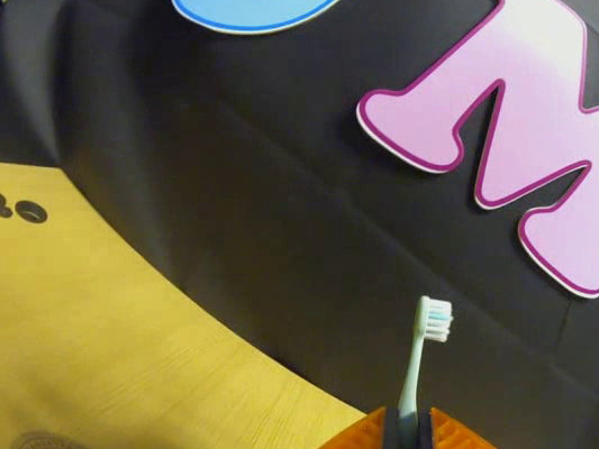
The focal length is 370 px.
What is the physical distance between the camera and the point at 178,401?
0.303 meters

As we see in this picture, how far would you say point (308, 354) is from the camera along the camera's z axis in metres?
0.441

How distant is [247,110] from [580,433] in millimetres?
688

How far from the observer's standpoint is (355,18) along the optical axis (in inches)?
13.54

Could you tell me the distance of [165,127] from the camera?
43.4 centimetres

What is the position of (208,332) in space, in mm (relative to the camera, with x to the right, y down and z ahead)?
(-130, 158, 458)

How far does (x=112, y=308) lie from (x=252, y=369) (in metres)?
0.196

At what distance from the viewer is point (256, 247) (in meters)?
0.422

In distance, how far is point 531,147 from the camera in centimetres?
31.2

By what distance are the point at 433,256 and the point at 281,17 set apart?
362 millimetres

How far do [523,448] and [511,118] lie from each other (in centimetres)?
52.7

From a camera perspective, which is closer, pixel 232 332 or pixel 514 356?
pixel 514 356

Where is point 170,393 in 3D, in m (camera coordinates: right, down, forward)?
(-0.143, 0.180, 0.309)

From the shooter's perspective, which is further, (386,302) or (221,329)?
(221,329)

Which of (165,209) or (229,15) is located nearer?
(229,15)

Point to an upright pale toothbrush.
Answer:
(411, 385)

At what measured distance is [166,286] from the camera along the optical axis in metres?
0.504

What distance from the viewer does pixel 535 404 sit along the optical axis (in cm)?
34.4
